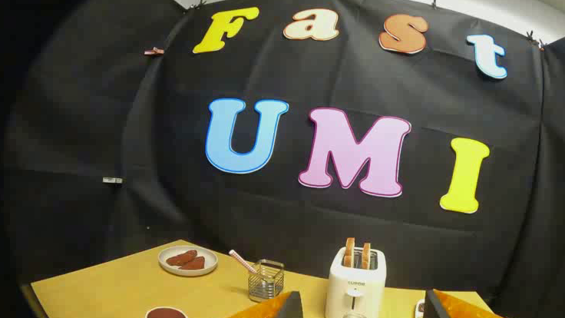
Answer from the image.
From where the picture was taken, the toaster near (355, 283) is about 42.7cm away.
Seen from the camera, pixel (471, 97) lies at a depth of 73.6cm.
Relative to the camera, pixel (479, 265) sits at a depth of 63.3cm.
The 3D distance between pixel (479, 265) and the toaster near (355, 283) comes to 62.8cm.
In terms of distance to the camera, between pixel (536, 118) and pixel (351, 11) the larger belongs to pixel (351, 11).
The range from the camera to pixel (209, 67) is 107.6cm.
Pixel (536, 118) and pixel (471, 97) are 34.1cm apart.
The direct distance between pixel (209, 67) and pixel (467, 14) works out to 124.6cm.
